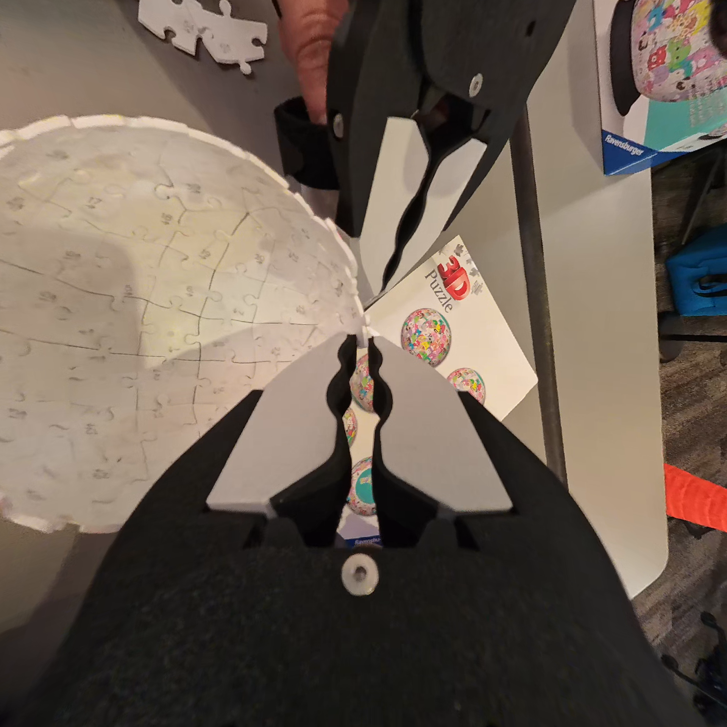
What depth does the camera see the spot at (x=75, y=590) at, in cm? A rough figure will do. 16
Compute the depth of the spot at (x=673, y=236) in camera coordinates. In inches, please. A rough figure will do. 54
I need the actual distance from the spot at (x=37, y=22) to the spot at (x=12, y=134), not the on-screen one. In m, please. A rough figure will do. 0.14
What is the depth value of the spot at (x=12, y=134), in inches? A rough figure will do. 3
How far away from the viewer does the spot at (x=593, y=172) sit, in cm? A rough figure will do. 28
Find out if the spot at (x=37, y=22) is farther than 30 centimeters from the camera No
